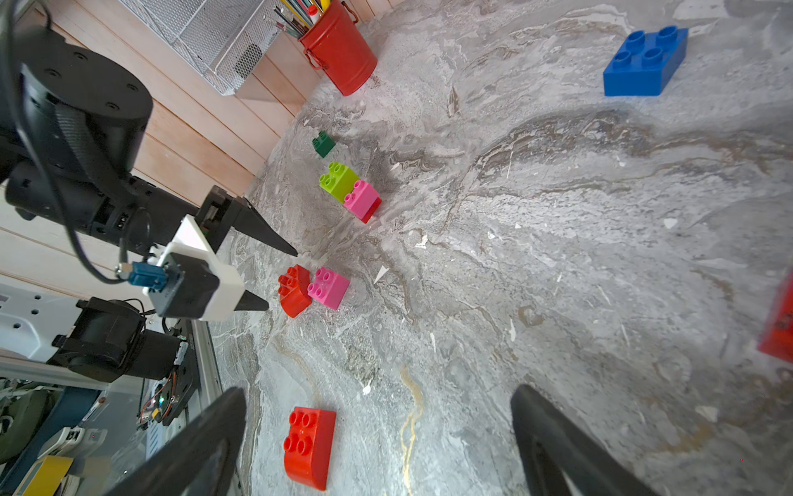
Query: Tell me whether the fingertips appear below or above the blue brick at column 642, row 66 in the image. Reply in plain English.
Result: In the image, the fingertips are below the blue brick at column 642, row 66.
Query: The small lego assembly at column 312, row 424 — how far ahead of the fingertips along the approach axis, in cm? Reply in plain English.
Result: The fingertips would come level with the small lego assembly at column 312, row 424 after a forward move of 7 centimeters.
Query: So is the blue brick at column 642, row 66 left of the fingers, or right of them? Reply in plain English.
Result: The lateral correction needed for the blue brick at column 642, row 66 is to the right.
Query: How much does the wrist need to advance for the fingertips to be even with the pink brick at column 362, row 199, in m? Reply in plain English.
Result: The gripper's remaining advance to be level with the pink brick at column 362, row 199 is 0.22 meters.
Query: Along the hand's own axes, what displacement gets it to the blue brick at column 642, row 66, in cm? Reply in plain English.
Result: The fingertips will meet the blue brick at column 642, row 66 after a gripper-frame move of 17 centimeters to the right, 10 centimeters up and 15 centimeters forward.
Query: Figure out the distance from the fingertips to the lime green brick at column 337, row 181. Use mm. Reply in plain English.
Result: The Euclidean distance from the gripper fingertips to the lime green brick at column 337, row 181 is 230 millimeters.
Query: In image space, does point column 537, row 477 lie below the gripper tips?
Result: Yes.
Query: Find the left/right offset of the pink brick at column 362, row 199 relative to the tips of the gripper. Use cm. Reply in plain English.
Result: Measured sideways from the fingers, the position of the pink brick at column 362, row 199 is 2 centimeters to the left.
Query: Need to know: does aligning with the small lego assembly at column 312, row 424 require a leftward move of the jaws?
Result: Yes.
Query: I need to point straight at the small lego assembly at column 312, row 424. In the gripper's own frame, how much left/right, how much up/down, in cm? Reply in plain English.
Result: The sideways and vertical offset from the gripper's axis to the small lego assembly at column 312, row 424 is 5 centimeters to the left and 13 centimeters down.
